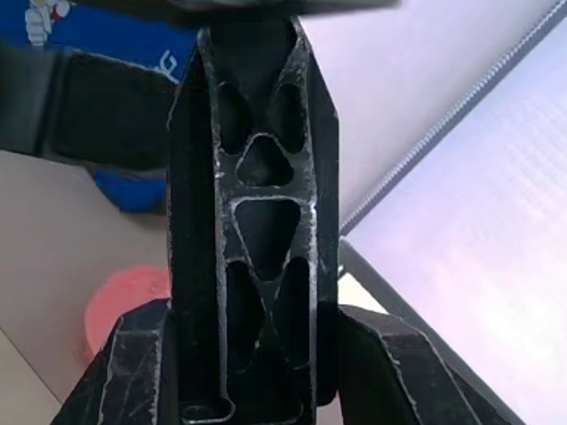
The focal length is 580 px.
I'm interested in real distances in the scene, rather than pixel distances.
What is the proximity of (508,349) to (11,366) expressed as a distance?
67.1cm

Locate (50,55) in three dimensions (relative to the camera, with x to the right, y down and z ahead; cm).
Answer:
(-5.4, -3.7, 13.2)

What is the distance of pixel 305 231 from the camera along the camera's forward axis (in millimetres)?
91

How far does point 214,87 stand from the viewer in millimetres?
92

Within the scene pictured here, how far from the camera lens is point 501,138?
0.804 m

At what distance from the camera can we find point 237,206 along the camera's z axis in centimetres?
9.0

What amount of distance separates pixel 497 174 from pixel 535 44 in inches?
6.66

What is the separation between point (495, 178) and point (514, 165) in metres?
0.028

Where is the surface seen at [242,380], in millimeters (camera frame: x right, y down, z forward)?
(-6, 26, 89)

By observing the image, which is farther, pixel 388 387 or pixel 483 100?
pixel 483 100

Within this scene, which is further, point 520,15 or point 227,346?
point 520,15

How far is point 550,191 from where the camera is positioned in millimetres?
789

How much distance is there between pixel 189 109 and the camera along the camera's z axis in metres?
0.093

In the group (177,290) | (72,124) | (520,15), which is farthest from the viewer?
(520,15)

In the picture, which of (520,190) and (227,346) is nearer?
(227,346)

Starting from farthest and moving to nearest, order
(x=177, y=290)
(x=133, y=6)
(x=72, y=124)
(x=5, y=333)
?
(x=5, y=333) > (x=72, y=124) > (x=177, y=290) > (x=133, y=6)

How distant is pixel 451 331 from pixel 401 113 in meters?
0.311

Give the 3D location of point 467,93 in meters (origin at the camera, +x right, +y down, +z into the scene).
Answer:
(0.243, -0.157, 0.812)

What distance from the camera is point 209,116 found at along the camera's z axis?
9.2 cm

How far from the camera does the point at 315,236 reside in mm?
92

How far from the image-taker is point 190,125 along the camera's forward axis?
0.304ft
